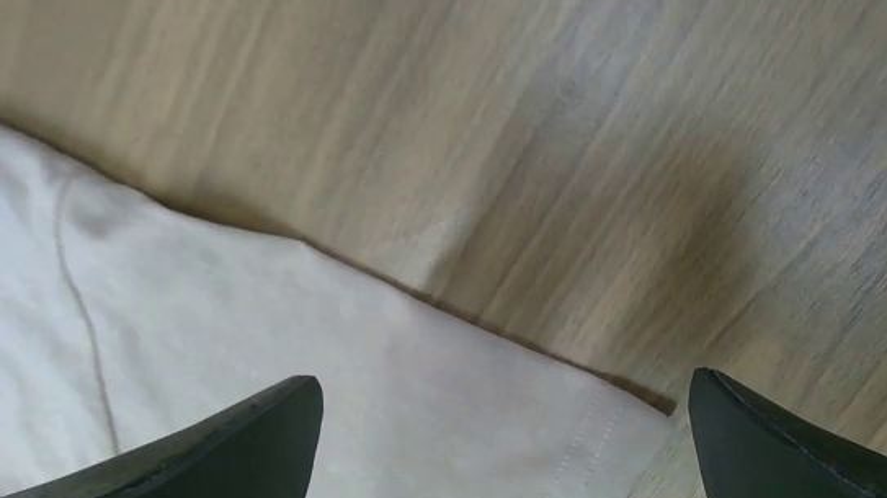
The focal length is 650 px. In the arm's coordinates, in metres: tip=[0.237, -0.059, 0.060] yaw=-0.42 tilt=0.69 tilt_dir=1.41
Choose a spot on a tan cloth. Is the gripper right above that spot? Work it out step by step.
Tan cloth: at (477, 462)
Spot straight below the gripper: (535, 346)
Gap right in the picture ≈ -0.018 m
Gap up in the picture ≈ -0.039 m
Picture right, in the arm's axes = (cos(yaw), sin(yaw)) = (cos(-0.42), sin(-0.42)) = (0.913, -0.408)
Picture up, in the arm's axes = (-sin(yaw), cos(yaw)) = (0.408, 0.913)
Move = gap right × picture right + gap up × picture up = -0.018 × (0.913, -0.408) + (-0.039) × (0.408, 0.913) = (-0.032, -0.028) m
Target = tip + move = (0.237, -0.059) + (-0.032, -0.028) = (0.205, -0.087) m
Length of the move = √((-0.032)² + (-0.028)²) = 0.043 m
Lined up (within 0.02 m)? 0.043 ≥ 0.02, so no
